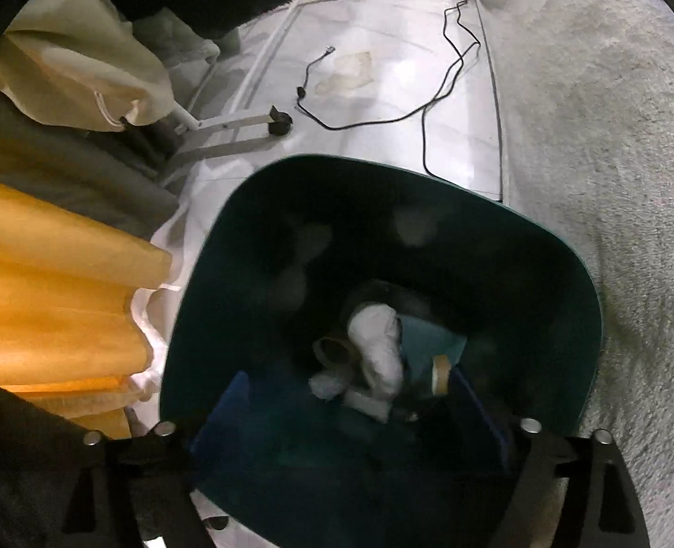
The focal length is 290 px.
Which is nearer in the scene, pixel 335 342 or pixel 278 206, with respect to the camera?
pixel 278 206

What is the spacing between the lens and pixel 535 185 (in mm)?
188

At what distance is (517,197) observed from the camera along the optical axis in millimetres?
236

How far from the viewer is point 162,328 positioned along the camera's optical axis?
528mm

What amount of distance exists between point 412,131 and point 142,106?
41.1 cm

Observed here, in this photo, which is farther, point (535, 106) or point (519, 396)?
point (535, 106)

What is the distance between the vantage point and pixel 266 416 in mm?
243

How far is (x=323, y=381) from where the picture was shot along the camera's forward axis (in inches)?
13.83

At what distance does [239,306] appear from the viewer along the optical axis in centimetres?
19.5

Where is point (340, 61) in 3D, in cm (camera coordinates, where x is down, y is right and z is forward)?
(-48.5, 0.3, 52.1)

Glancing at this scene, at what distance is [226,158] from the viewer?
1.780ft

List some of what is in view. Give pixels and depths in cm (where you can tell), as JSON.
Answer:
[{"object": "cardboard roll", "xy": [441, 371]}, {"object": "crumpled white tissue", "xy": [377, 348], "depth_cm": 33.7}, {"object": "dark green bin", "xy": [595, 301]}]

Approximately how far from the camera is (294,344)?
0.985 feet

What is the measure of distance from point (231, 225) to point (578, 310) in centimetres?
19.5

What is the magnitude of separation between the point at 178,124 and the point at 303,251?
52.9 cm

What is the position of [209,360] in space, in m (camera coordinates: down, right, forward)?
(0.058, -0.089, 0.178)

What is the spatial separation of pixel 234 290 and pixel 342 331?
21.7cm

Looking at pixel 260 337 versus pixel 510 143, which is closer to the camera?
pixel 260 337
